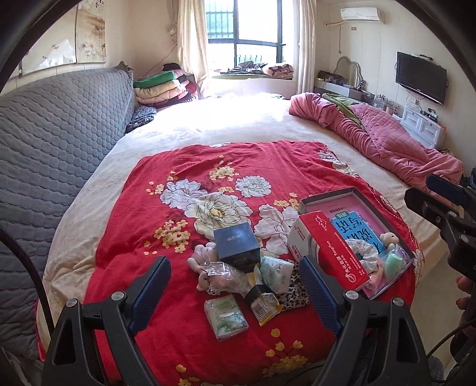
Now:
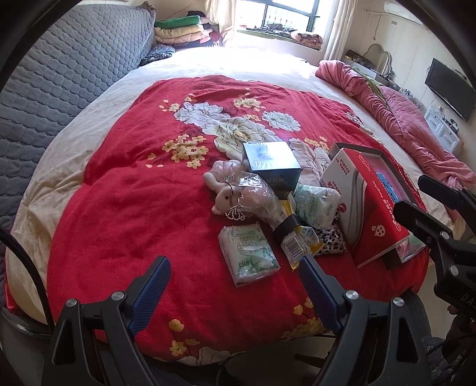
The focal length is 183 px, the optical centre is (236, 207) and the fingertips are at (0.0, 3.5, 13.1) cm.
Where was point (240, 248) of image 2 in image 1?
[217, 316]
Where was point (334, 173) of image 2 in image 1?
[295, 238]
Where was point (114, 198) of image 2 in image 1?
[124, 283]
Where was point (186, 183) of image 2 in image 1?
[176, 267]
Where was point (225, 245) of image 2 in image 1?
[208, 313]
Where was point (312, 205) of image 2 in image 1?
[270, 277]
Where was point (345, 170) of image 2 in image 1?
[301, 236]
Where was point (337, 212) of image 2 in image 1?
[293, 276]
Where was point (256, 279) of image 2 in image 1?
[231, 336]
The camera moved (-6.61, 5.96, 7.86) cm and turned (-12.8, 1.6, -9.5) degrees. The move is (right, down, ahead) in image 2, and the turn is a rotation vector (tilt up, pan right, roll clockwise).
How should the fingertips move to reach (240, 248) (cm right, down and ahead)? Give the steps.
Same point in image 1: (217, 316)
Lens distortion: too large to triangulate
Estimated depth ≈ 20.9 cm
Right of the camera = (x - centre x) × depth / focal length = (240 - 236) × 20.9 / 183 = 0.5 cm
Down from the camera = (y - centre y) × depth / focal length = (248 - 207) × 20.9 / 183 = 4.7 cm
Offset = (right, down, depth) - fingertips = (0.5, 4.7, 20.9) - (0.0, 3.5, 13.1) = (0.5, 1.2, 7.8) cm
Between the fingers? no
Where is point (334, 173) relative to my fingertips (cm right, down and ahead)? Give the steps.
Same point in image 1: (295, 238)
Lens distortion: too large to triangulate
Estimated depth ≈ 27.5 cm
Right of the camera ≈ 16.7 cm
Down from the camera ≈ -5.8 cm
Offset = (right, down, depth) - fingertips = (16.7, -5.8, 27.5) - (0.0, 3.5, 13.1) = (16.7, -9.3, 14.4) cm
Between the fingers? no
